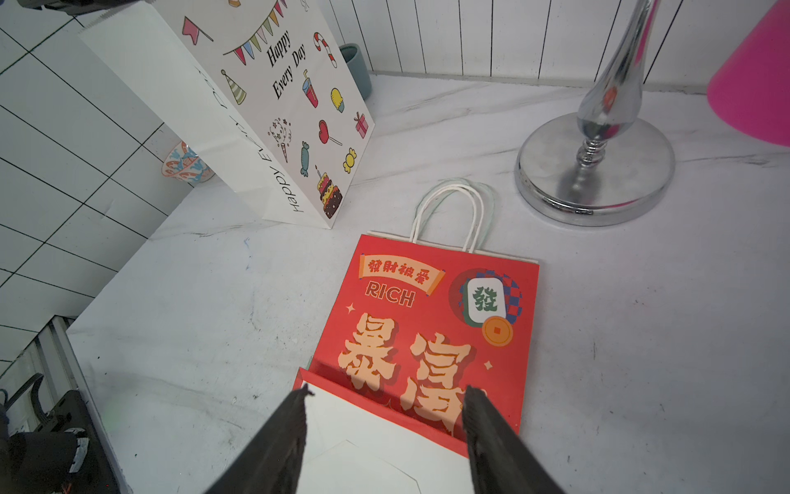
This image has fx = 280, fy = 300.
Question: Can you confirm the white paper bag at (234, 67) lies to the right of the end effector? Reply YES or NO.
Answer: NO

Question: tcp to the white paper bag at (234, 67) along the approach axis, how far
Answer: 23.7 centimeters

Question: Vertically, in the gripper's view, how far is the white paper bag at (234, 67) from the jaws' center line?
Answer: Up: 11.2 centimeters

